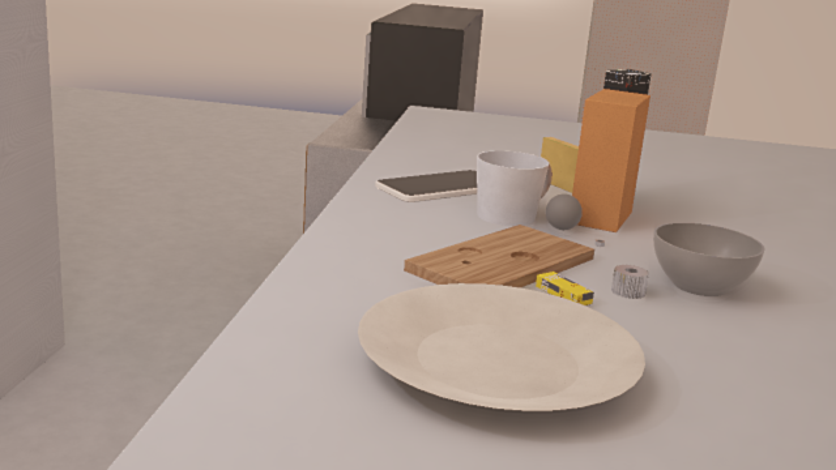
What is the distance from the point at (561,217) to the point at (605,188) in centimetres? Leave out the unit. 6.3
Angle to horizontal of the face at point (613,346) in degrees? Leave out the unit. 23
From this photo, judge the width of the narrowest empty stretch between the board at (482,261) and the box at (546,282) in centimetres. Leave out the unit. 0.7
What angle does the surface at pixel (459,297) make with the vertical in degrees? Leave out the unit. 67
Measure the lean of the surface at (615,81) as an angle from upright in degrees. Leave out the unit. 0
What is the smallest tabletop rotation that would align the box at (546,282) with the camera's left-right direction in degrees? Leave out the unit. 56
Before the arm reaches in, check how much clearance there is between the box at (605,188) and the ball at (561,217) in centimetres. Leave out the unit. 0.5
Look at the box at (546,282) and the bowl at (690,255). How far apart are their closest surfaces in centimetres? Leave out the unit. 8.6
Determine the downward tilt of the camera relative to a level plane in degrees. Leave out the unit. 19
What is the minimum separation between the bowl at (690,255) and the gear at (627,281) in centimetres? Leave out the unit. 2.0
